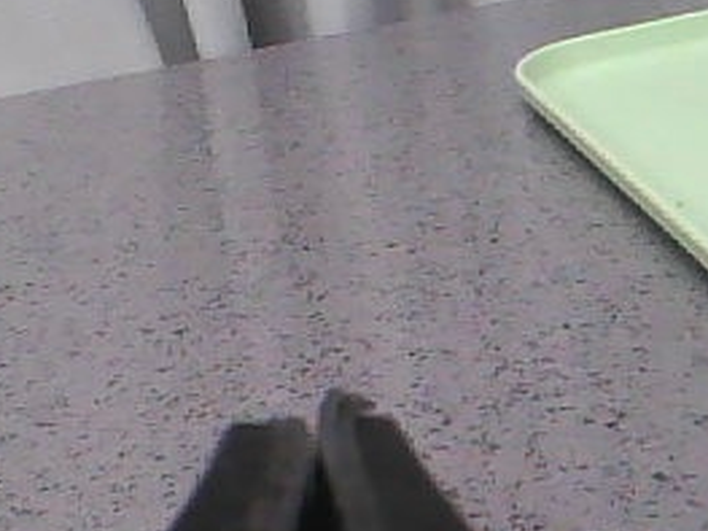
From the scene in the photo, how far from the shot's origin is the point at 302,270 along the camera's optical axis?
39.5cm

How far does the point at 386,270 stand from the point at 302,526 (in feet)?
0.926

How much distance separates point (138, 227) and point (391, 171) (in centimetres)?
9.0

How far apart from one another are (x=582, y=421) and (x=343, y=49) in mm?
353

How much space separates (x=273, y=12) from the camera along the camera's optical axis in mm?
649

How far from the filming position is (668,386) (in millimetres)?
303

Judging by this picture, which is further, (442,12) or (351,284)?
(442,12)

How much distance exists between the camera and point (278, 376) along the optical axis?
0.338 m

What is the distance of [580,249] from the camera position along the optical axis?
0.377 m

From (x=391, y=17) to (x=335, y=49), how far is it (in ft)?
0.186

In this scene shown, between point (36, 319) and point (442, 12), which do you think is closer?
point (36, 319)

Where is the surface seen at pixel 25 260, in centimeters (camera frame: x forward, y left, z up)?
(44.0, 11.0, 0.2)

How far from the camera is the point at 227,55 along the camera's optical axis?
0.639 m

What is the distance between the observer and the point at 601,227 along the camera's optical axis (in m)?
0.388

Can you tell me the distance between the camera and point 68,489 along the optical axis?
30.5 centimetres

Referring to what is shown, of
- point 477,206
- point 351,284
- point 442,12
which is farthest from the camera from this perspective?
point 442,12

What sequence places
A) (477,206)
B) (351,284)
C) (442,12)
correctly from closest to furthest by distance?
(351,284) → (477,206) → (442,12)

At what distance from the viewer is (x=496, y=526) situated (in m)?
0.266

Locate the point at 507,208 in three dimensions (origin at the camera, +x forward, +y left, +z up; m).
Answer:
(0.411, -0.048, 0.018)

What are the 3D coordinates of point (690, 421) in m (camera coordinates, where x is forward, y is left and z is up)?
(0.289, -0.072, -0.033)

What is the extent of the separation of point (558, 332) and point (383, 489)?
236 mm

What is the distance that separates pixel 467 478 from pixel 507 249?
0.377 feet
